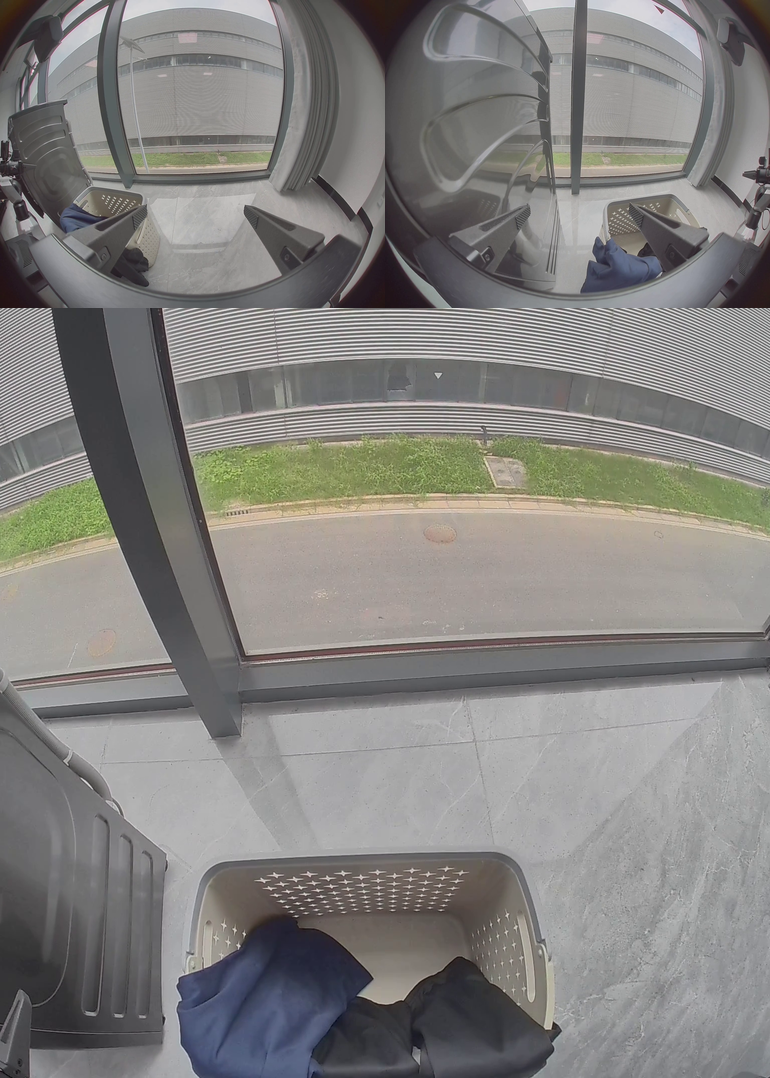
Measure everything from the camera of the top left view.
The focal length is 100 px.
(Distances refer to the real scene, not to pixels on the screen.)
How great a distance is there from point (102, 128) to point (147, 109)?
1.608 ft

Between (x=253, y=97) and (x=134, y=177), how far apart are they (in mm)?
1304

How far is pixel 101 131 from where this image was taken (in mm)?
770

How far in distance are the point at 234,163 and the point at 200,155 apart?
35.6 centimetres

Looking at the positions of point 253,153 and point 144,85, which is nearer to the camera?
point 144,85

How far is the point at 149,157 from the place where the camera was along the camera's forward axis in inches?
36.59

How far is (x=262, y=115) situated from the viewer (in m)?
0.774

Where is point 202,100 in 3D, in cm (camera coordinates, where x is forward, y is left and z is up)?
(72.9, -6.9, 39.8)

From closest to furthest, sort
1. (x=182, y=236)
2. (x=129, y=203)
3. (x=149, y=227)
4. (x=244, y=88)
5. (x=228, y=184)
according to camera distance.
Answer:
1. (x=149, y=227)
2. (x=129, y=203)
3. (x=182, y=236)
4. (x=244, y=88)
5. (x=228, y=184)

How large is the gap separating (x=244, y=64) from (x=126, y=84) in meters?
0.931

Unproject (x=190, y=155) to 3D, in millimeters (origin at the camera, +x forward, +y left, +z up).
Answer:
(927, 16, -13)

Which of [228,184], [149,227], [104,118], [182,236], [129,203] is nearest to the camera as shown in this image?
[149,227]

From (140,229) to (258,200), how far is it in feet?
2.757

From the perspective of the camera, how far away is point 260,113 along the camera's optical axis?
76.6 cm

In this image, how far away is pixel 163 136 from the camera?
844mm

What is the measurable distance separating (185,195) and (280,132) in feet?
3.446

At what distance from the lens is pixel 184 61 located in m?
0.595

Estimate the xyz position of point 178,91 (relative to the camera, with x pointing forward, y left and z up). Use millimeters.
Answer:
(696, 102, 459)

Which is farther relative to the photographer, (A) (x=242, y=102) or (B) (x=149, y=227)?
(A) (x=242, y=102)

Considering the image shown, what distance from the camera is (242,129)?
829mm

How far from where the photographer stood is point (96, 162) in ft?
3.040

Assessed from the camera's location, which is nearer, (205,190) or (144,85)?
(144,85)

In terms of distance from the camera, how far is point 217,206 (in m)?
0.710
